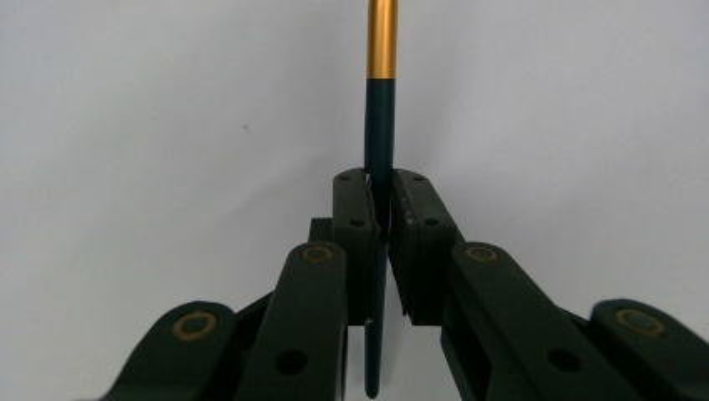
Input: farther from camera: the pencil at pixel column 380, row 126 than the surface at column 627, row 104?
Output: no
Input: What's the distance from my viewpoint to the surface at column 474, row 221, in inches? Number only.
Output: 5.2
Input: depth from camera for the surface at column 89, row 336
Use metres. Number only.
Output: 0.144
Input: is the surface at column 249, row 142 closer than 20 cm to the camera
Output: yes
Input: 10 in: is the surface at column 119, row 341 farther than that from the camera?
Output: no
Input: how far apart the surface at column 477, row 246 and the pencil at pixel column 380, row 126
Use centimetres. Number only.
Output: 4.1
